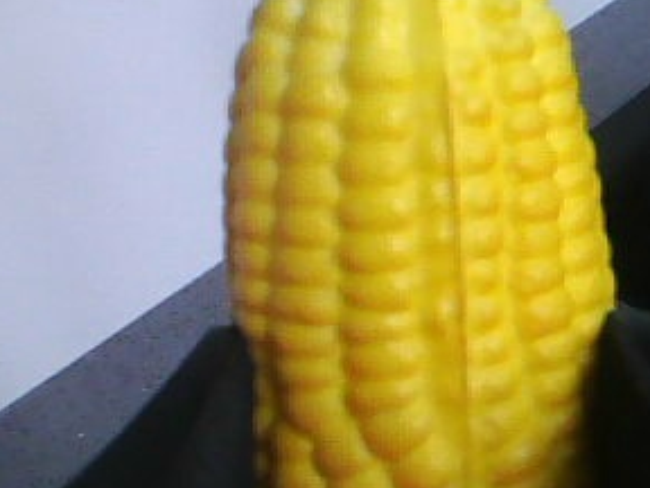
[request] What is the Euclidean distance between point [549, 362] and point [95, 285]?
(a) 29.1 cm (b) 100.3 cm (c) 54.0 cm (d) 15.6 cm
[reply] c
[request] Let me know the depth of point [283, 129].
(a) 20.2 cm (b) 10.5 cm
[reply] b
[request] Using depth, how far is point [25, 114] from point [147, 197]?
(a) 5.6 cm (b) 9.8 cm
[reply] b
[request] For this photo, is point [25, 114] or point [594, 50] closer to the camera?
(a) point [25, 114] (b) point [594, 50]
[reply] a
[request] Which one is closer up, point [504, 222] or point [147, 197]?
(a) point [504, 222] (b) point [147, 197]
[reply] a
